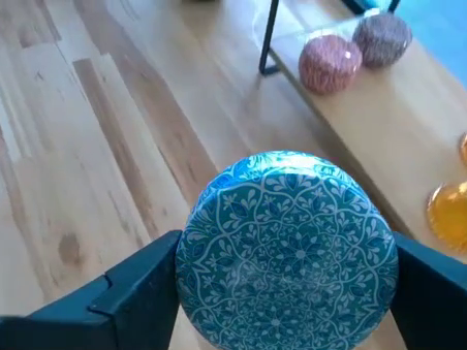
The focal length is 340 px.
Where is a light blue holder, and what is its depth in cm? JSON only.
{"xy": [285, 257], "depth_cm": 8.5}
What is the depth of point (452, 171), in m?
0.343
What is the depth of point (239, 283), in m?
0.088
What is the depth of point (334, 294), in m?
0.089
